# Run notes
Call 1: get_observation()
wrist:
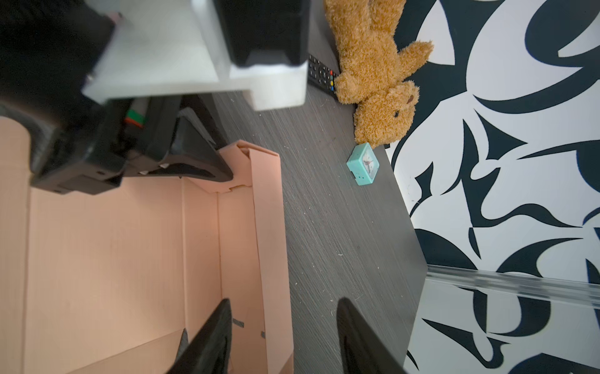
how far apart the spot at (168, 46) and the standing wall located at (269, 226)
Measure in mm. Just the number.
113
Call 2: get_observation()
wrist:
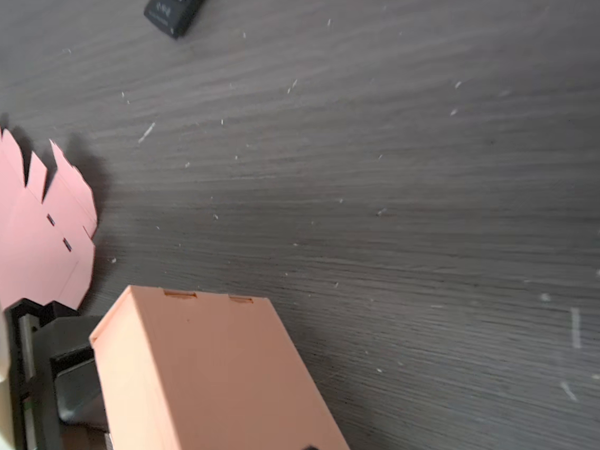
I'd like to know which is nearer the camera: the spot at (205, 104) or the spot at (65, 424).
spot at (65, 424)
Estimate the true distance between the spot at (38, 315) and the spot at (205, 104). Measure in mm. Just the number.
197
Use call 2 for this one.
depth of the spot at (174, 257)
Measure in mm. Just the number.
279
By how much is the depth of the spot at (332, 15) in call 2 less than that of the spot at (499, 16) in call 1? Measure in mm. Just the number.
108
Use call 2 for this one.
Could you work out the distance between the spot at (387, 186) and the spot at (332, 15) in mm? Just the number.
117
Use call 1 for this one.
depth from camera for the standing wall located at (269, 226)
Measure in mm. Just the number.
156
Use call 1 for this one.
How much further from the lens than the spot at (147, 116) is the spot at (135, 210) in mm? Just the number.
93
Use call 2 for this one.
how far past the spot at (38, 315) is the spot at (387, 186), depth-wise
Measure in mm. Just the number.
57
